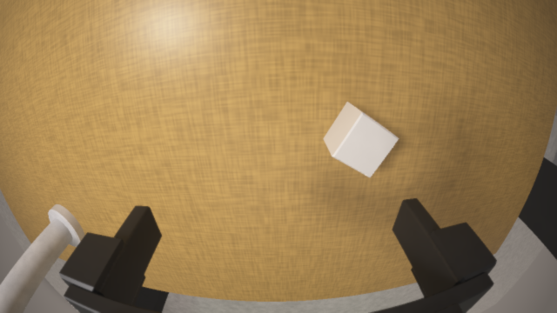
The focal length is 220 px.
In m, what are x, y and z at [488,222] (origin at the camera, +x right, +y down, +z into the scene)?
(0.391, 0.122, 0.273)

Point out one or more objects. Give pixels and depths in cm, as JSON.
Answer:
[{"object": "cube", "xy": [359, 140], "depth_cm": 16.5}]

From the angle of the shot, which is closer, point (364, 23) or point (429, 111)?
point (364, 23)

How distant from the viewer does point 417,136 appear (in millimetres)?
206

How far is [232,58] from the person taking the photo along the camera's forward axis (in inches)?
6.99

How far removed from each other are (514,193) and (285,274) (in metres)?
0.450

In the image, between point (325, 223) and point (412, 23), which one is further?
point (325, 223)

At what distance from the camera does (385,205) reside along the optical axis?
24.5 centimetres

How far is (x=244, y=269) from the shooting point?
296mm

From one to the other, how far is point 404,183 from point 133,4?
347mm

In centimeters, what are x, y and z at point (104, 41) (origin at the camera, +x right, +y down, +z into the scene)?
(-18.0, -12.0, 16.2)

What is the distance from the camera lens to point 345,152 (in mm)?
169

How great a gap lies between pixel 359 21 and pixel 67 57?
1.056 ft

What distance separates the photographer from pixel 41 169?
230mm

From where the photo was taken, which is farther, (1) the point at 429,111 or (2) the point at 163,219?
(2) the point at 163,219

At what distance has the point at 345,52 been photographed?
17.4 cm

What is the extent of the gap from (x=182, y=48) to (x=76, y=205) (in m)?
0.318

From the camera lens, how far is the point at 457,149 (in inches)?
8.34
